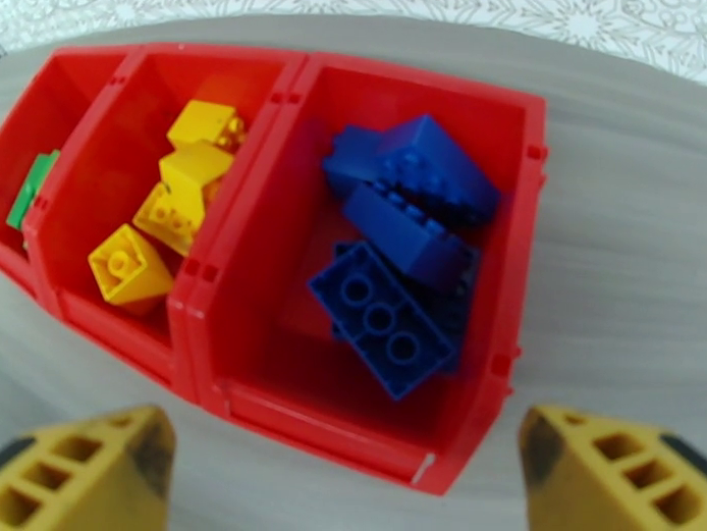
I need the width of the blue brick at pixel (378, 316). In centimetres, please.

That'd be about 3.2 cm.

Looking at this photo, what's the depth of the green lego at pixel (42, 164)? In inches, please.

Looks like 10.5 in.

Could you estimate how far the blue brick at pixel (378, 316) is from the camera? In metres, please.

Somewhere near 0.182 m.

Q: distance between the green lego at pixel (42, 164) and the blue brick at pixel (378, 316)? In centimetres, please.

Approximately 28.4 cm.

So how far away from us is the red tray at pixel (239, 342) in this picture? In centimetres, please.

The camera is 18.3 cm from the red tray at pixel (239, 342).

